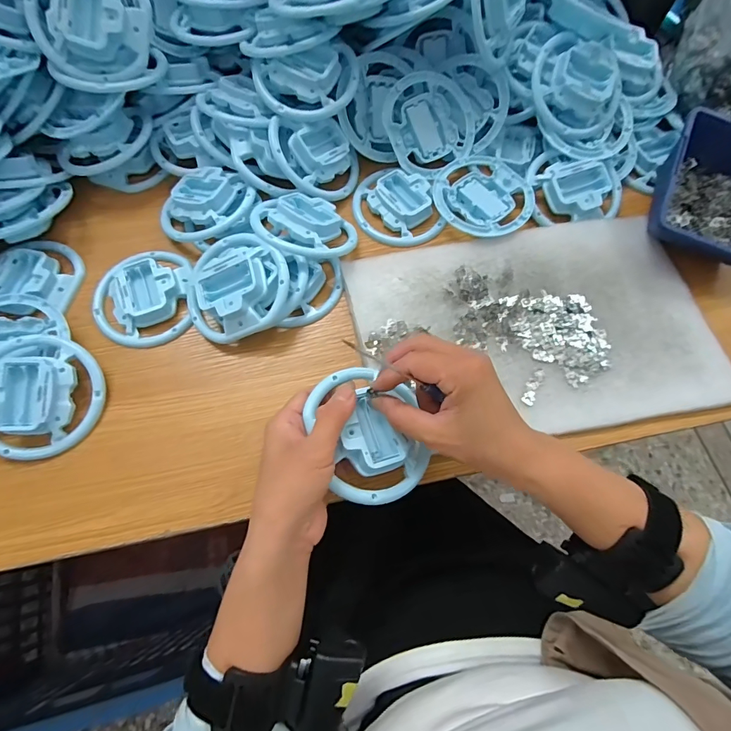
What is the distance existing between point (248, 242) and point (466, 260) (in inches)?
8.51

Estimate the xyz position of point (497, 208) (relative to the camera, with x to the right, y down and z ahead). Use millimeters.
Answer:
(141, -168, 434)

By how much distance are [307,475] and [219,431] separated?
133 mm

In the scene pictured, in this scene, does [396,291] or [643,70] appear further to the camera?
[643,70]

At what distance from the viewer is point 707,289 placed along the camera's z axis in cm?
41.6

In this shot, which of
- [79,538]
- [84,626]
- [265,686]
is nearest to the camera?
[265,686]

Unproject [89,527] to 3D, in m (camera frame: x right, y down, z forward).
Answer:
(-0.221, 0.130, 0.326)

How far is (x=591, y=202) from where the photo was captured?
0.426m

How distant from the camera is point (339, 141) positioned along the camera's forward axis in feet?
1.425

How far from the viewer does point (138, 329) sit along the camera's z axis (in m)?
0.383

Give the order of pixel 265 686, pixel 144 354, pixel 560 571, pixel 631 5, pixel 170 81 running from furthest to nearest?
pixel 631 5, pixel 170 81, pixel 144 354, pixel 560 571, pixel 265 686

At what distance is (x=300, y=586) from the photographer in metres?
0.263

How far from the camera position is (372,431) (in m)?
0.306

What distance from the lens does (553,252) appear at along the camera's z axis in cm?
41.4

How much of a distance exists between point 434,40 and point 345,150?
0.161m

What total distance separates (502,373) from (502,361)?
0.49 inches

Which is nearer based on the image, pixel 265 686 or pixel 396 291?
pixel 265 686

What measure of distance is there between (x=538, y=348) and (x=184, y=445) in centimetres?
33.0

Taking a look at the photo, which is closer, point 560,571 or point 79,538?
point 560,571

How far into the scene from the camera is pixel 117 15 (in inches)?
14.06

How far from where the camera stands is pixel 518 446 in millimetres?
265

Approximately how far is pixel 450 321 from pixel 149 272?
296 mm

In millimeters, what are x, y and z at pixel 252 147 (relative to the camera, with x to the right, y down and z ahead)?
(-113, -219, 407)
